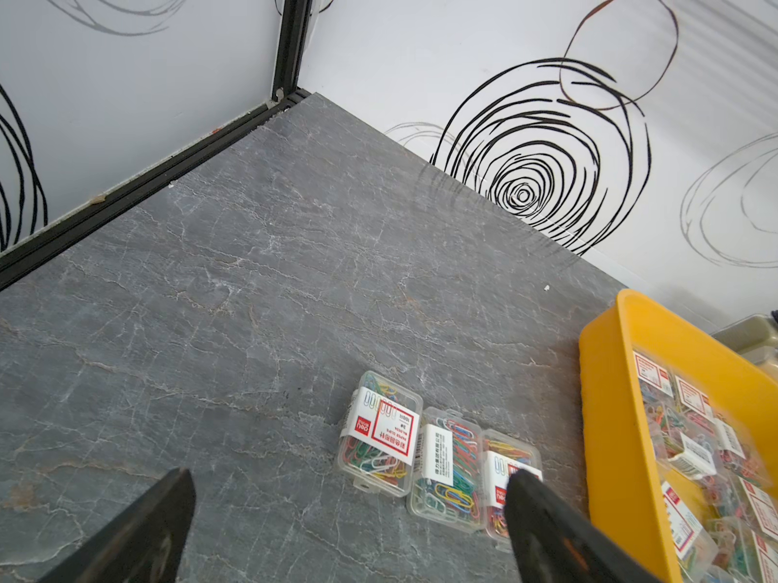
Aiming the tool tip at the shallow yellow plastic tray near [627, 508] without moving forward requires 20.0 centimetres to the right and 14.7 centimetres down.
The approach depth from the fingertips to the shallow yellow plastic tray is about 8.2 centimetres.
